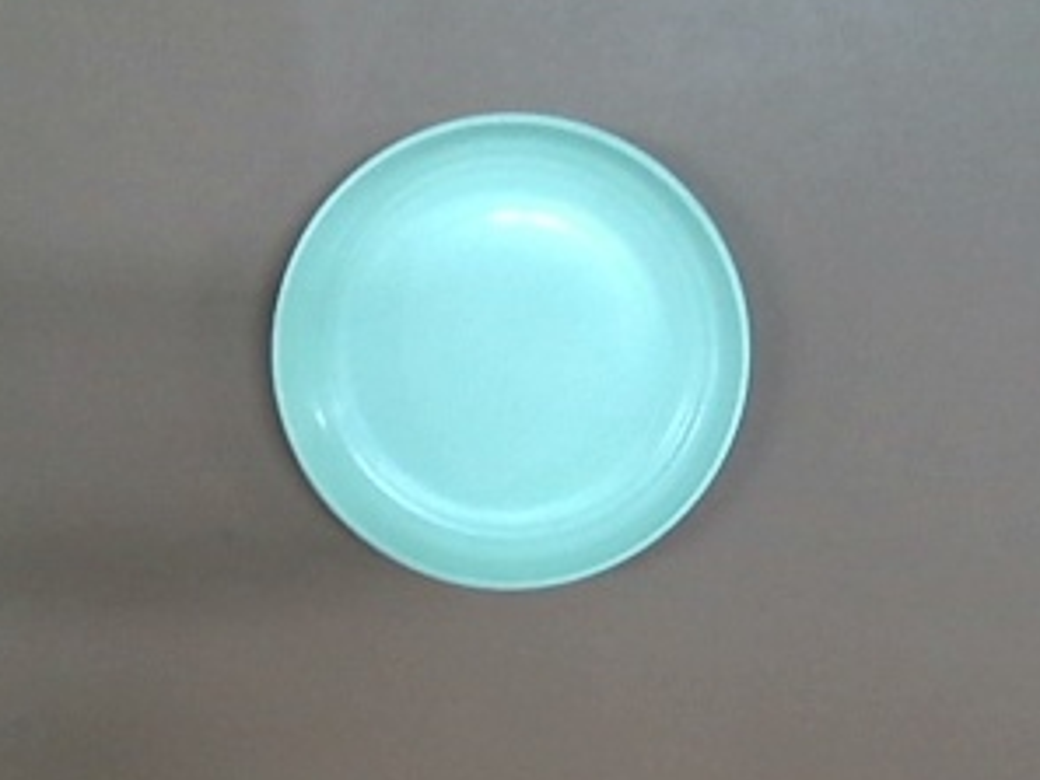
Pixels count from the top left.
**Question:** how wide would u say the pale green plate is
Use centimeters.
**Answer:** 19.6 cm

